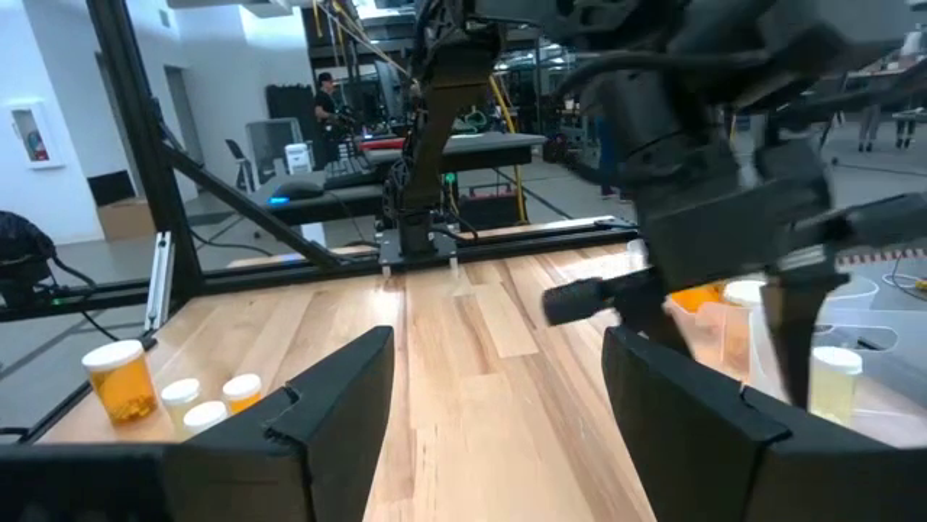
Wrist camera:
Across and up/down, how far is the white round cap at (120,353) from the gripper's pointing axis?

You'd move 31.7 centimeters to the left and 16.6 centimeters down.

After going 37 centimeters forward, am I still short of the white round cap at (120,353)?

No

